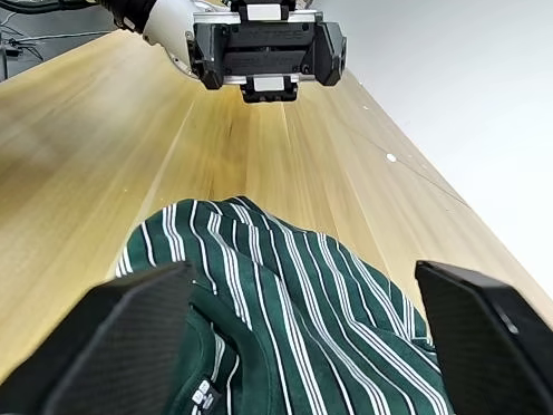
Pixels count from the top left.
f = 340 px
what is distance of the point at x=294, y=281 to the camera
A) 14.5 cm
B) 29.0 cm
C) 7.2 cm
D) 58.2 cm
B)

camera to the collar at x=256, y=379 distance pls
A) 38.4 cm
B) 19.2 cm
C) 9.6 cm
B)

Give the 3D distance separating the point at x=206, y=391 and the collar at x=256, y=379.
3.0 cm

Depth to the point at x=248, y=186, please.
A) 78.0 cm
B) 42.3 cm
B)

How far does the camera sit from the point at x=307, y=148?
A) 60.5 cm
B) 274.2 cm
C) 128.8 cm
A)

